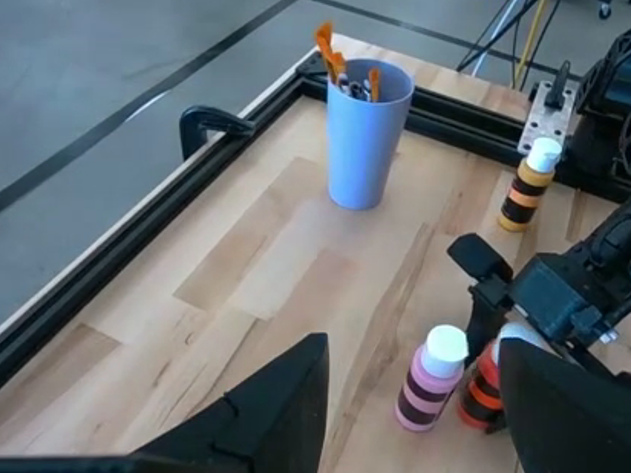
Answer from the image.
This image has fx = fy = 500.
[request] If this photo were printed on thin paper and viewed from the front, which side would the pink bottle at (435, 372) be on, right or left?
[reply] Right.
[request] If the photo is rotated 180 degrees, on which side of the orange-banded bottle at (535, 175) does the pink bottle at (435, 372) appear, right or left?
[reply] Right.
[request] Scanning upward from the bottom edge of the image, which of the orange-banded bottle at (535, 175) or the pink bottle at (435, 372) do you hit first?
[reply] The pink bottle.
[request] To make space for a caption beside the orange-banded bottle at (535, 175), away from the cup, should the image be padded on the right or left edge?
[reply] Right.
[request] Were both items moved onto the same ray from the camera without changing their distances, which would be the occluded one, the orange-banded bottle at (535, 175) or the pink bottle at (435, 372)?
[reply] The orange-banded bottle.
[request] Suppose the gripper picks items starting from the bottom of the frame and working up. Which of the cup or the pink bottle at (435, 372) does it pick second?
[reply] The cup.
